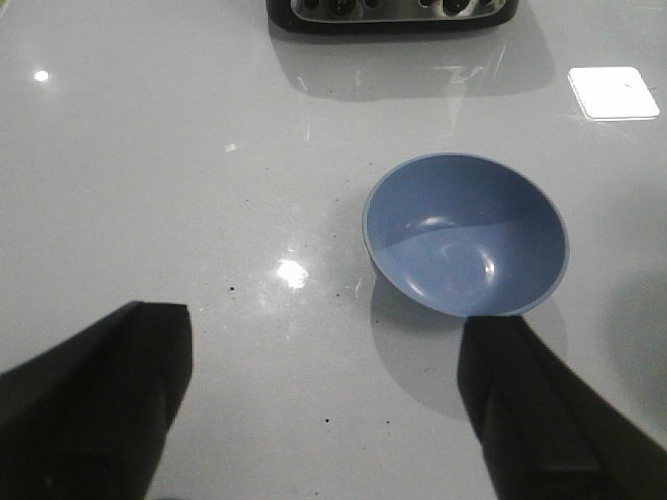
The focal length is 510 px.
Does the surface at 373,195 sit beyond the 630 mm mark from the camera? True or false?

False.

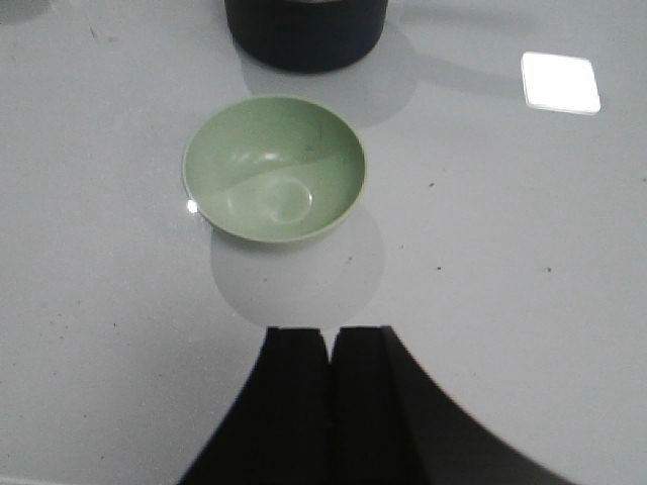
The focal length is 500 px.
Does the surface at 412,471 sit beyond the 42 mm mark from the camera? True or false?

True.

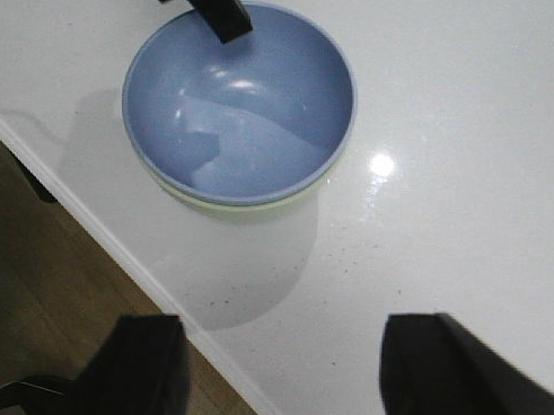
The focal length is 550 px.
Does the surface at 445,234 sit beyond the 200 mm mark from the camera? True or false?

True.

